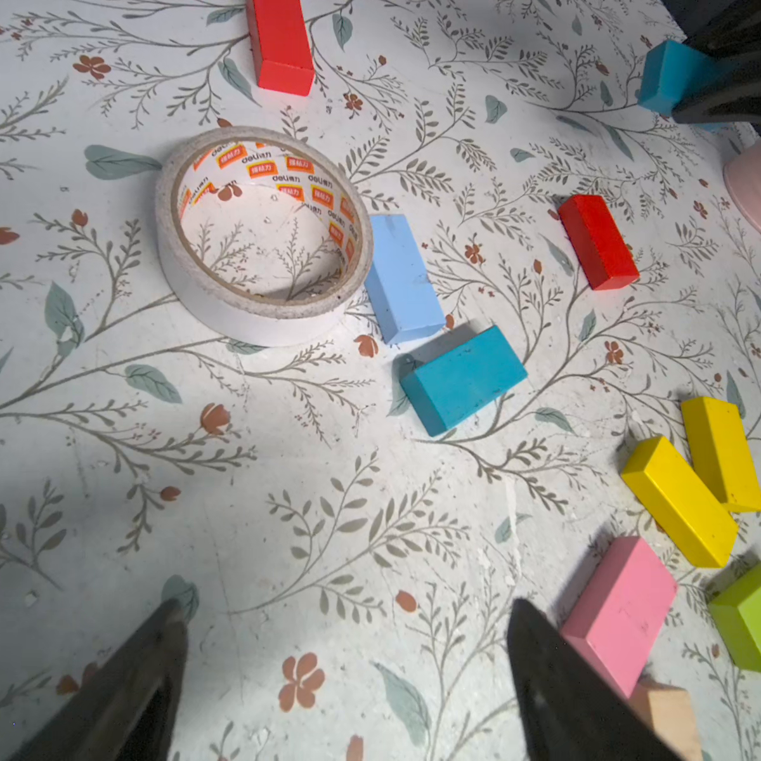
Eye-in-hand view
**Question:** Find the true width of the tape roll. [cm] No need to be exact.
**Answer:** about 9 centimeters

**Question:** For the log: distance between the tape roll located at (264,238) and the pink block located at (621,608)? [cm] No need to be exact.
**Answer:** about 23 centimeters

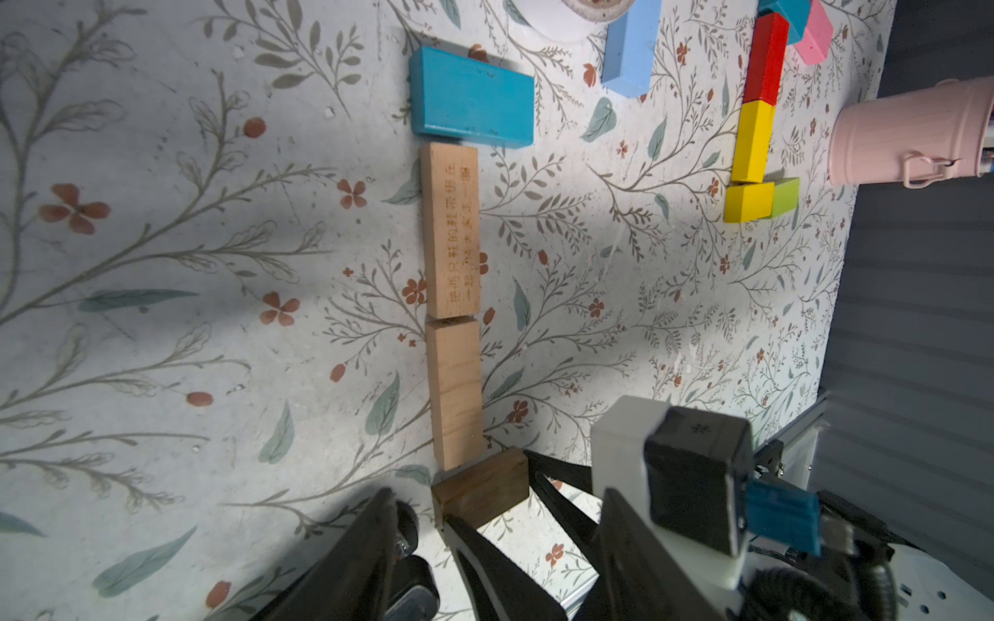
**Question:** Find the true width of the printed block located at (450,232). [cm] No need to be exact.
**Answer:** about 3 centimeters

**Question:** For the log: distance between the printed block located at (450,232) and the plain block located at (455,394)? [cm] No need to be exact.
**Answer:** about 8 centimeters

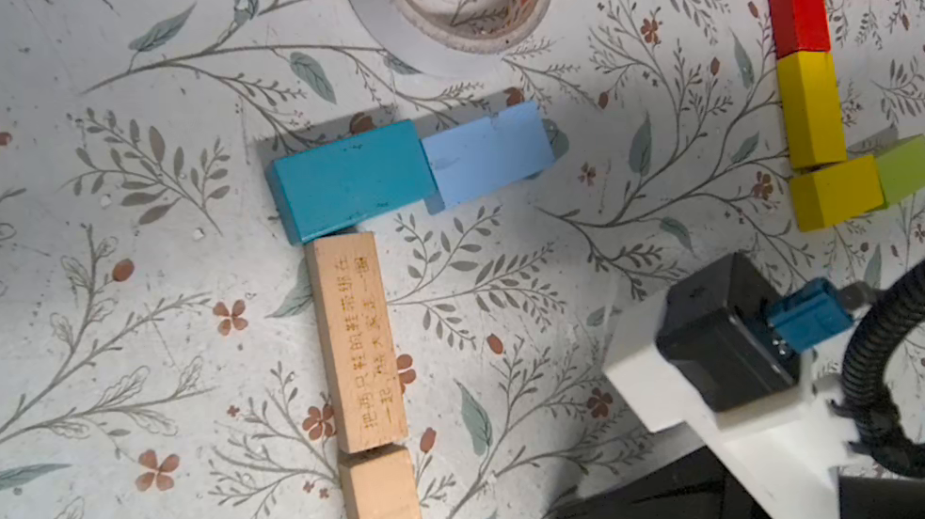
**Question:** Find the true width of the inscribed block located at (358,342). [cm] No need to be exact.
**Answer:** about 3 centimeters

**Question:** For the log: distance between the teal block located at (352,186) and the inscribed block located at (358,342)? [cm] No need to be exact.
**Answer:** about 5 centimeters

